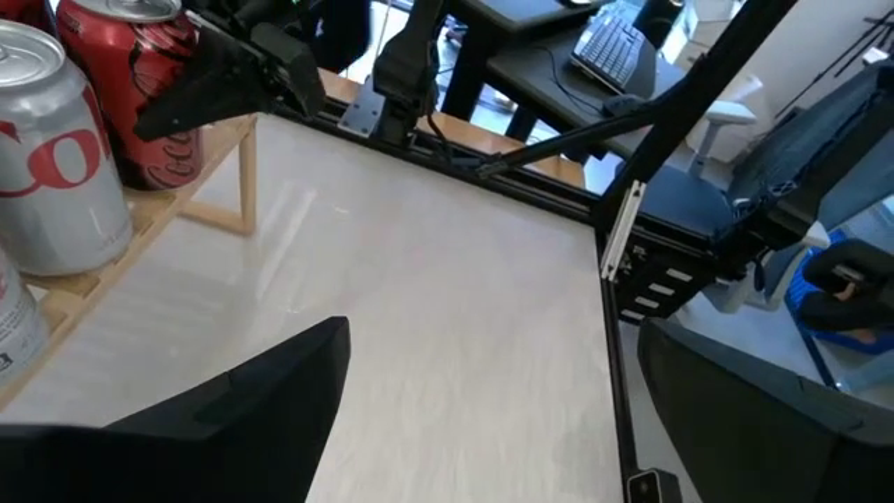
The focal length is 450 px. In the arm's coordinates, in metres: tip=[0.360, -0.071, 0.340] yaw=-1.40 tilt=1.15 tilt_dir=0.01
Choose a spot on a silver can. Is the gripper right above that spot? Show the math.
Silver can: pixel (23, 323)
Spot straight below the gripper: below the picture
Error right in the picture ≈ -0.173 m
Error up in the picture ≈ 0.060 m
Picture right, in the arm's axes = (cos(yaw), sin(yaw)) = (cos(-1.40), sin(-1.40)) = (0.170, -0.985)
Picture up, in the arm's axes = (-sin(yaw), cos(yaw)) = (0.985, 0.170)
Move = error right * picture right + error up * picture up = -0.173 * (0.170, -0.985) + 0.060 * (0.985, 0.170) = (0.030, 0.181) m
New position = tip + move = (0.360, -0.071) + (0.030, 0.181) = (0.390, 0.110) m
Length of the move = sqrt(0.030^2 + 0.181^2) = 0.183 m
Lined up (within 0.02 m)? 0.183 >= 0.02, so no
